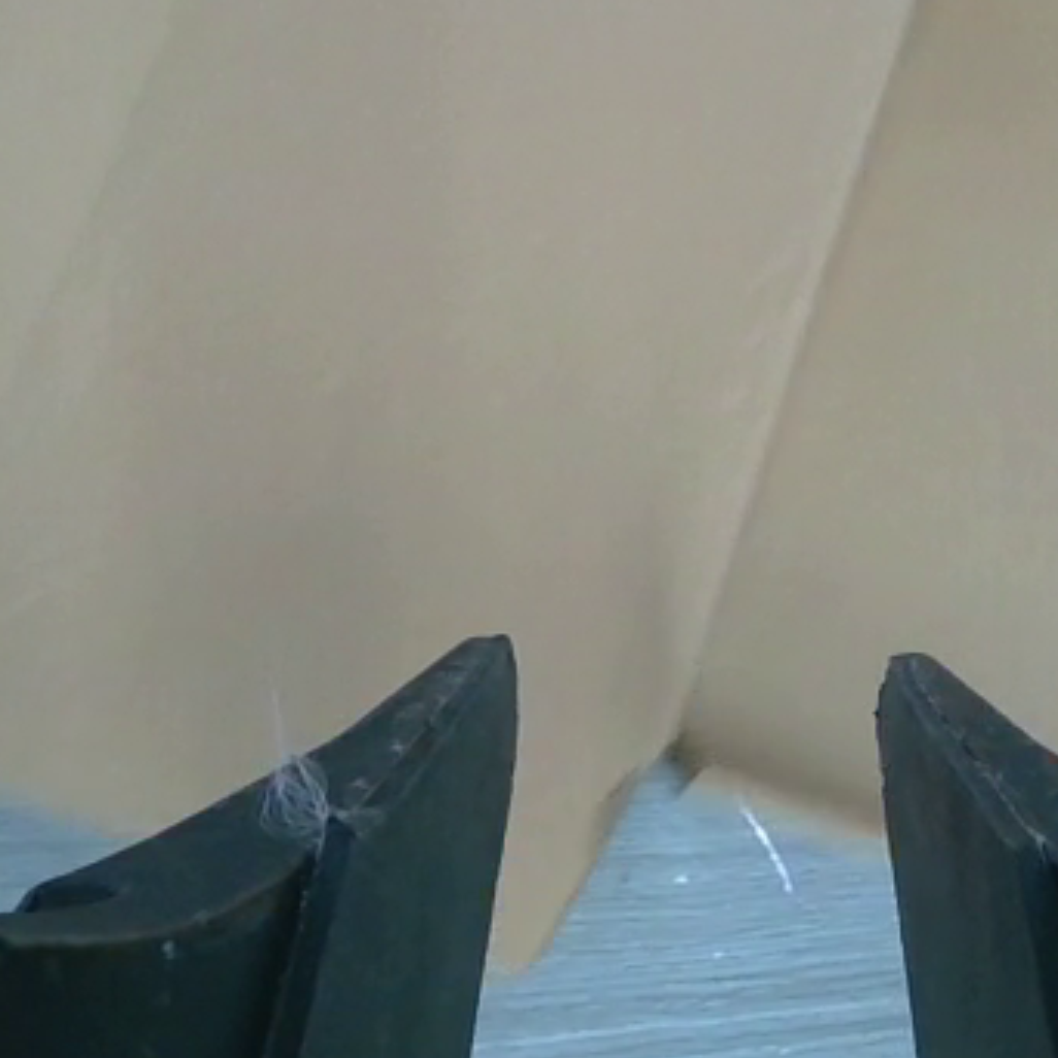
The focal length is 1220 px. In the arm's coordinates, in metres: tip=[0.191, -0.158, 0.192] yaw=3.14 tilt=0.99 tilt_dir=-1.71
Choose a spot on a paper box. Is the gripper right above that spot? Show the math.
Paper box: pixel (719, 292)
Spot straight below the gripper: (570, 648)
Error right in the image ≈ 0.034 m
Error up in the image ≈ 0.085 m
Image right, in the arm's axes = (cos(yaw), sin(yaw)) = (cos(3.14), sin(3.14)) = (-1.000, 0.002)
Image up, in the arm's axes = (-sin(yaw), cos(yaw)) = (-0.002, -1.000)
Move = error right × image right + error up × image up = 0.034 × (-1.000, 0.002) + 0.085 × (-0.002, -1.000) = (-0.034, -0.085) m
New position = tip + move = (0.191, -0.158) + (-0.034, -0.085) = (0.157, -0.243) m
Distance to move = √((-0.034)² + (-0.085)²) = 0.092 m
Lined up (within 0.02 m)? 0.092 ≥ 0.02, so no
